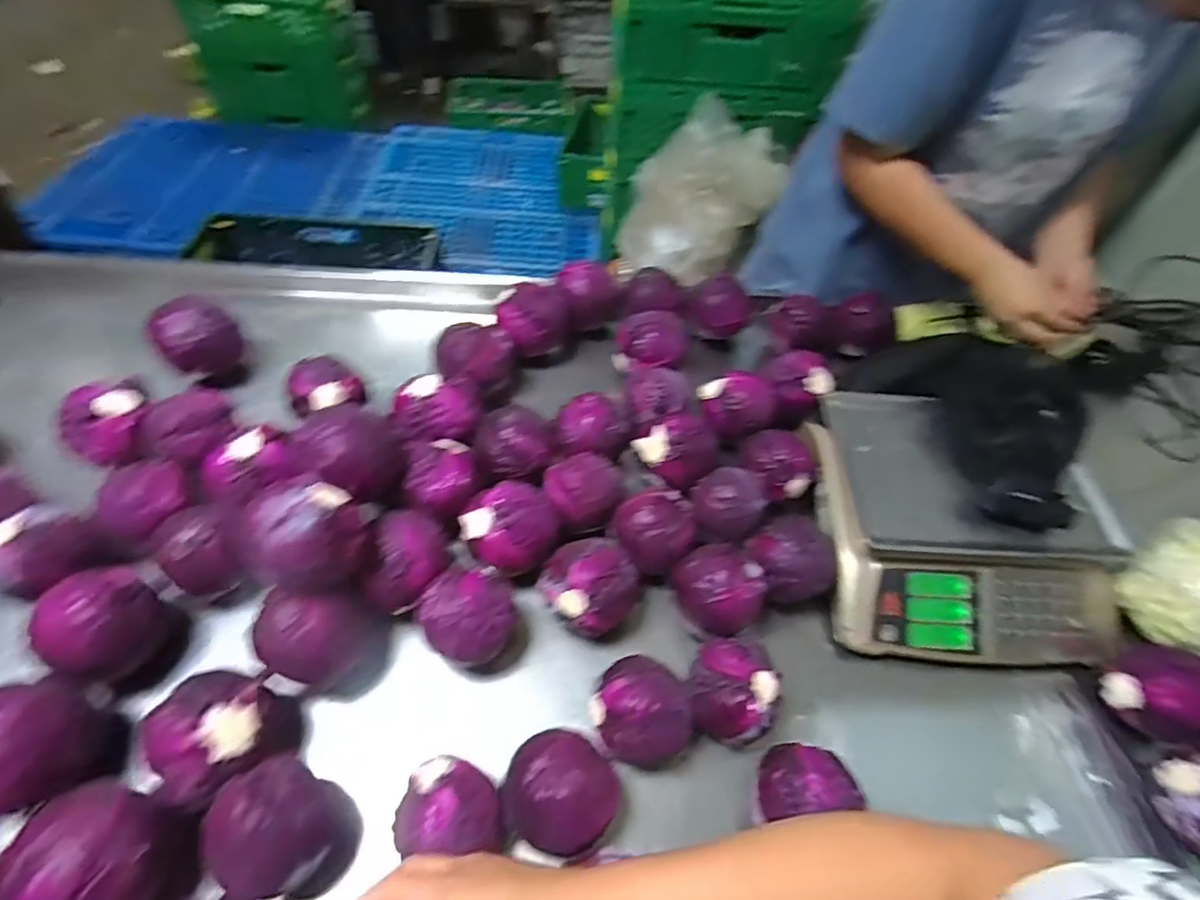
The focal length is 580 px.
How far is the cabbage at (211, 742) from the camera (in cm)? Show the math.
Opposite edges: (157, 795), (295, 701)
Actual size ≈ 15.1 cm
Apparent size = sqrt((295 - 157)^2 + (795 - 701)^2) = 167 px
Depth = focal length * actual size / apparent size = 580 * 15.1 / 167 = 52.4 cm
